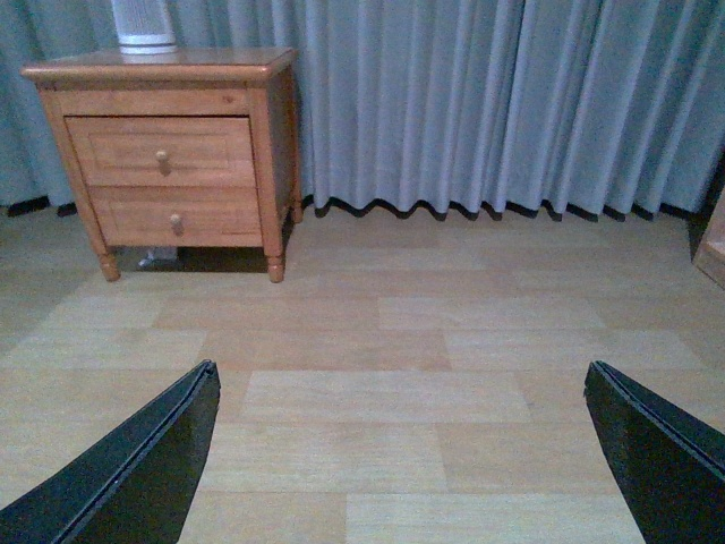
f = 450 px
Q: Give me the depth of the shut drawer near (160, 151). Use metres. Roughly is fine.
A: 0.92 metres or so.
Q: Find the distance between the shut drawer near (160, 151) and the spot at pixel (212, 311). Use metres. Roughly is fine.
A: The distance is about 0.36 metres.
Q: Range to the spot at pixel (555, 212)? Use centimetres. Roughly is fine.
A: Approximately 147 centimetres.
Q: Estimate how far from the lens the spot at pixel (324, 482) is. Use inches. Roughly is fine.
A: That's 27 inches.
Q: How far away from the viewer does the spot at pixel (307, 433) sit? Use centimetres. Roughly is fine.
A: Roughly 76 centimetres from the viewpoint.
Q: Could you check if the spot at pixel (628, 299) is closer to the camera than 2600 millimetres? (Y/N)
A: Y
